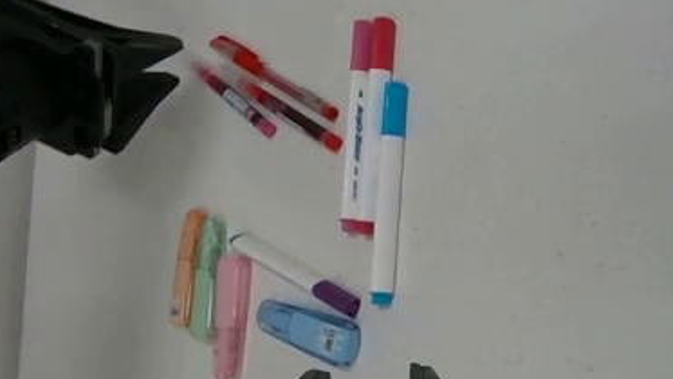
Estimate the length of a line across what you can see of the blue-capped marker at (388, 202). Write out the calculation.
True size ≈ 12.3 cm
Edges: (382, 307), (397, 82)
Size in the image = √((397 - 382)² + (307 - 82)²) = 225 px
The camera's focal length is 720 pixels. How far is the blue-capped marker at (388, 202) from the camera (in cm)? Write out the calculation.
Distance from the camera = focal length · true size / size in the image = 720 · 12.3 / 225 = 39.4 cm
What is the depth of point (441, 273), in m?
0.37
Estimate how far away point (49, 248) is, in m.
0.69
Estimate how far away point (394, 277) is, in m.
0.39
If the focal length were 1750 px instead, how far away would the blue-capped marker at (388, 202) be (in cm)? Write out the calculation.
Distance from the camera = focal length · true size / size in the image = 1750 · 12.3 / 225 = 95.7 cm
